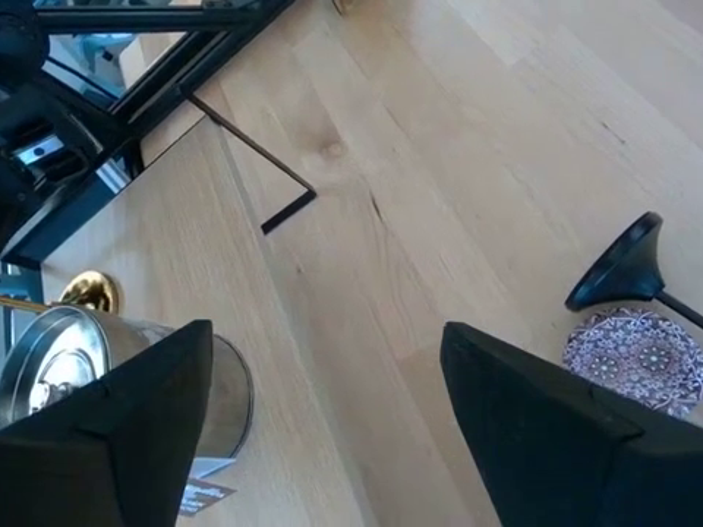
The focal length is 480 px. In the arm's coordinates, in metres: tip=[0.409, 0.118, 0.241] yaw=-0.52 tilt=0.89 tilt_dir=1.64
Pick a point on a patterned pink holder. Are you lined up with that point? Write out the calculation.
Patterned pink holder: at (634, 359)
Going straight down, the gripper lands at: (525, 400)
Offset right in the image ≈ 0.062 m
Offset up in the image ≈ 0.017 m
Image right, in the arm's axes = (cos(yaw), sin(yaw)) = (cos(-0.52), sin(-0.52)) = (0.868, -0.497)
Image up, in the arm's axes = (-sin(yaw), cos(yaw)) = (0.497, 0.868)
Move = offset right · image right + offset up · image up = 0.062 · (0.868, -0.497) + 0.017 · (0.497, 0.868) = (0.062, -0.016) m
Goal = tip + move = (0.409, 0.118) + (0.062, -0.016) = (0.471, 0.102) m
Distance to move = √(0.062² + (-0.016)²) = 0.064 m
Lined up (within 0.02 m)? 0.064 ≥ 0.02, so no
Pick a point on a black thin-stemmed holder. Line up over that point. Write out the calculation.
Black thin-stemmed holder: at (634, 264)
Going straight down, the gripper lands at: (525, 400)
Offset right in the image ≈ 0.071 m
Offset up in the image ≈ 0.065 m
Image right, in the arm's axes = (cos(yaw), sin(yaw)) = (cos(-0.52), sin(-0.52)) = (0.868, -0.497)
Image up, in the arm's axes = (-sin(yaw), cos(yaw)) = (0.497, 0.868)
Move = offset right · image right + offset up · image up = 0.071 · (0.868, -0.497) + 0.065 · (0.497, 0.868) = (0.094, 0.021) m
Goal = tip + move = (0.409, 0.118) + (0.094, 0.021) = (0.503, 0.139) m
Distance to move = √(0.094² + 0.021²) = 0.096 m
Lined up before the move (within 0.02 m)? 0.096 ≥ 0.02, so no
